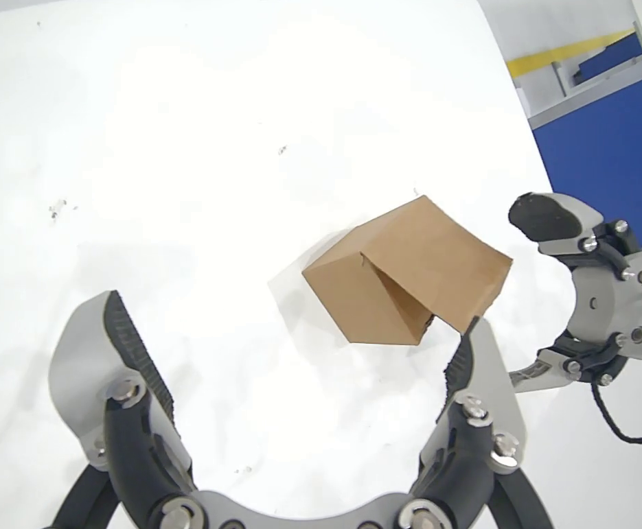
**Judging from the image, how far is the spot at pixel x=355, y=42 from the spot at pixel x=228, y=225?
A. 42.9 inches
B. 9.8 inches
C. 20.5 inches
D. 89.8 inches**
B.

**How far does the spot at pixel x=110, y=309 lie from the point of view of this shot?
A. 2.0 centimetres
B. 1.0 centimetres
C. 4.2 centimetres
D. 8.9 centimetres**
D.

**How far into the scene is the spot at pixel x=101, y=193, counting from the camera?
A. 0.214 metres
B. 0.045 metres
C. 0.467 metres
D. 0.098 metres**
A.

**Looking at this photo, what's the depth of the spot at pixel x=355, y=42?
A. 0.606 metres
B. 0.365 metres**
B.

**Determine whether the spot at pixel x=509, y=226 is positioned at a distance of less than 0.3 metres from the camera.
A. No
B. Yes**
A.

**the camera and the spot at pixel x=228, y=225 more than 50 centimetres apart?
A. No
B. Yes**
A.

